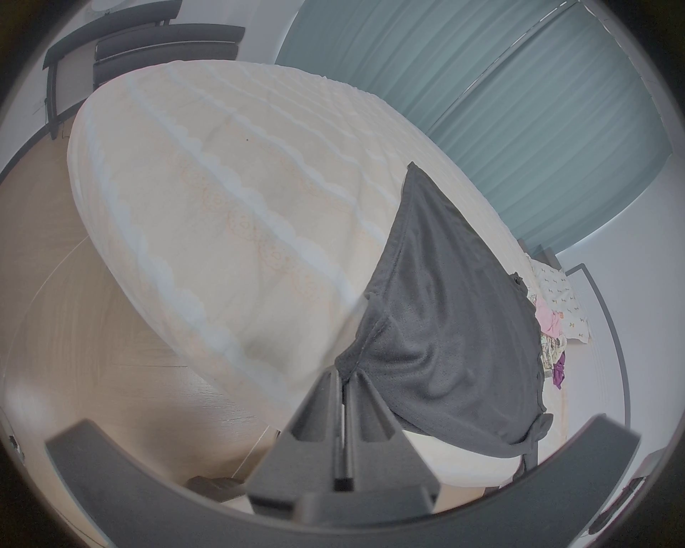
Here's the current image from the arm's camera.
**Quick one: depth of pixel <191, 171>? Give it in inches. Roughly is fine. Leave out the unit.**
4

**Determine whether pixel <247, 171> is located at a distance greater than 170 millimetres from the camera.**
no

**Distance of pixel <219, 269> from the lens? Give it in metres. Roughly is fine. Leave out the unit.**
0.09

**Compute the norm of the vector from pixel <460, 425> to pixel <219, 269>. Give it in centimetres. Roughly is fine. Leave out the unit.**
21

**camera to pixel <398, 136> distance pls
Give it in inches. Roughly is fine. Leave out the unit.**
18

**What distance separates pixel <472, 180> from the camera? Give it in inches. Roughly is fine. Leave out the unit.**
49

